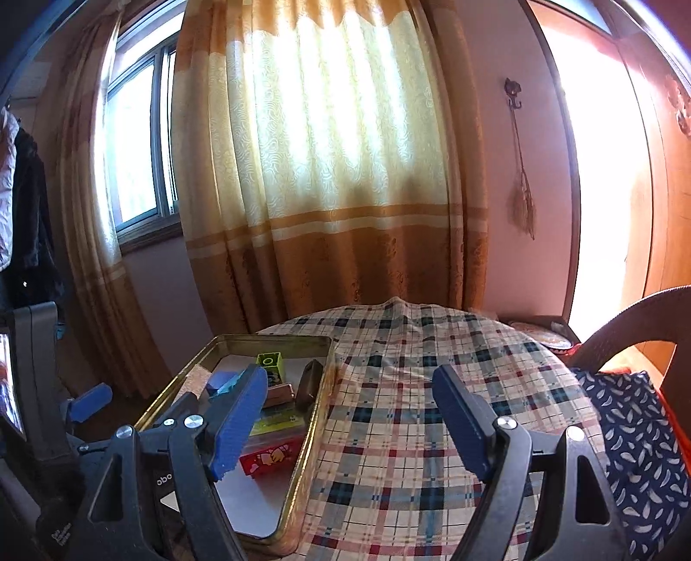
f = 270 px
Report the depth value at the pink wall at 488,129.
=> ~0.655 m.
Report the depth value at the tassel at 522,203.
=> ~0.713 m.
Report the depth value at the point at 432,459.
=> ~0.212 m.
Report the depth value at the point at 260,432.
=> ~0.228 m.
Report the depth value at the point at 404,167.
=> ~0.704 m.
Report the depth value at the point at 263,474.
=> ~0.202 m.
